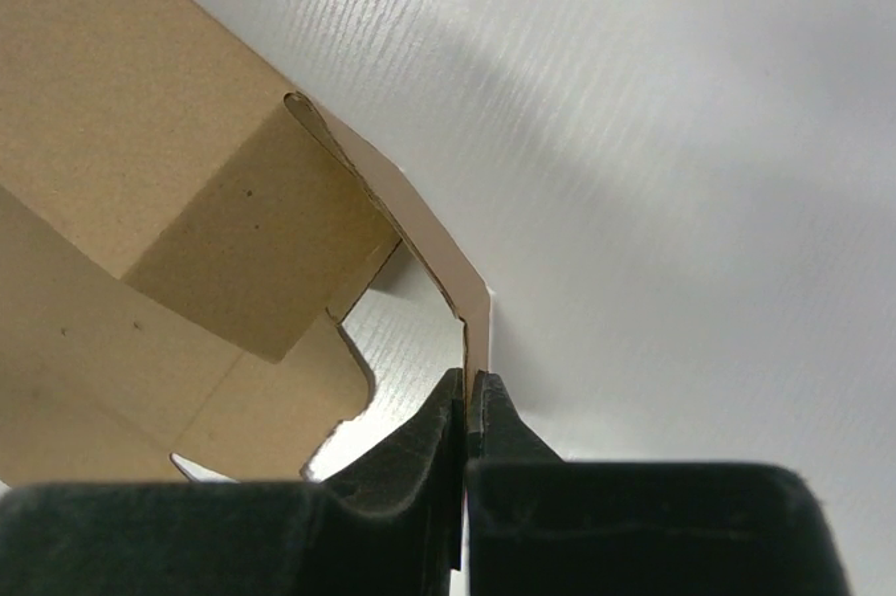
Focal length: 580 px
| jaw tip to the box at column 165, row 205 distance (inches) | 3 |
